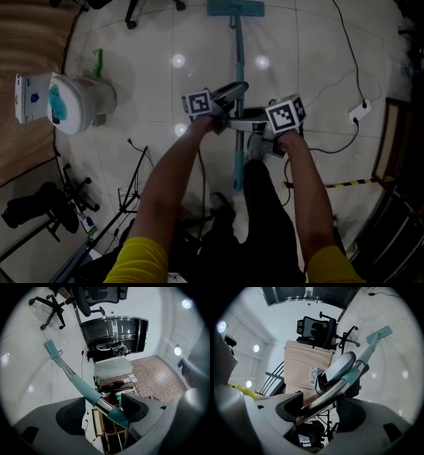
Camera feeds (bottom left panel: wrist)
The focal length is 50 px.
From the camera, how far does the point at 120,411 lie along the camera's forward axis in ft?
0.27

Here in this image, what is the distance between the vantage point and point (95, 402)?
0.318 ft

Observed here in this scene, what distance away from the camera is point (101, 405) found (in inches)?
3.69
